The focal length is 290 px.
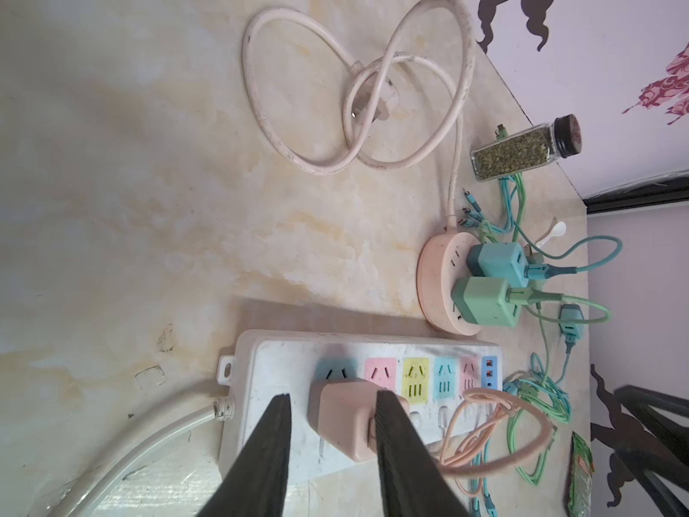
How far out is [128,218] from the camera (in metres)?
0.15

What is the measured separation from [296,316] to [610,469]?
2.686 ft

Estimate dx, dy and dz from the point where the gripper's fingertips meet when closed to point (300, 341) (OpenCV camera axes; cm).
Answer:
(-2.2, 0.0, 8.1)

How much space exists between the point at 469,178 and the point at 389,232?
0.18 m

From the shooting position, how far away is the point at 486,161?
1.244 ft

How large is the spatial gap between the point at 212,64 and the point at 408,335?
0.26m

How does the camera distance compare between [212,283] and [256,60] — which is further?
[256,60]

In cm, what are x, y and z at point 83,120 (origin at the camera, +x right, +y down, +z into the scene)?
(-13.4, -6.6, 13.9)

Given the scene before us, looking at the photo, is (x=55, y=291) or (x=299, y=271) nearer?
(x=55, y=291)

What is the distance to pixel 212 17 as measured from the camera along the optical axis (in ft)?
0.60

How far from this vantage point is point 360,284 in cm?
25.2

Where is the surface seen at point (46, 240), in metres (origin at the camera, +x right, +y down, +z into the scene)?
(-0.140, -0.008, 0.129)

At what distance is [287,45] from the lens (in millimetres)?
217

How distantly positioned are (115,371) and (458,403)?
0.27 metres

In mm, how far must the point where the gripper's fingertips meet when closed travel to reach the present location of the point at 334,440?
74

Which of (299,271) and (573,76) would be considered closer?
(299,271)

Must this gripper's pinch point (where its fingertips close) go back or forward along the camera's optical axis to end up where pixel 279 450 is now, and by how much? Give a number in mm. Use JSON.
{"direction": "back", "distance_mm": 19}

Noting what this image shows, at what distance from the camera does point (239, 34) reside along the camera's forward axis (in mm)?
193

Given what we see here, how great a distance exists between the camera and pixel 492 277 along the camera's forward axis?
29.8cm

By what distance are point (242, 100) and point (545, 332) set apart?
0.57 m

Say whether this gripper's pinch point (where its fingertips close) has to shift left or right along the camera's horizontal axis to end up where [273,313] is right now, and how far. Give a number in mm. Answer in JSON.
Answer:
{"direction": "left", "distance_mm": 45}

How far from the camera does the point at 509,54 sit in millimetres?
481

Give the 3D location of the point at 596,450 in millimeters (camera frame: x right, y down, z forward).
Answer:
(541, 387, 667)

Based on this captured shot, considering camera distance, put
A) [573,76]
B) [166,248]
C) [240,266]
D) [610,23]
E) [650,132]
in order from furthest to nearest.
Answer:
[650,132]
[573,76]
[610,23]
[240,266]
[166,248]

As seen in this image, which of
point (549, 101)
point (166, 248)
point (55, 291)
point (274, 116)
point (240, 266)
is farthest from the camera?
point (549, 101)

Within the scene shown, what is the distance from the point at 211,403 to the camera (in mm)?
172

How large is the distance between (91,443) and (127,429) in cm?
1.4
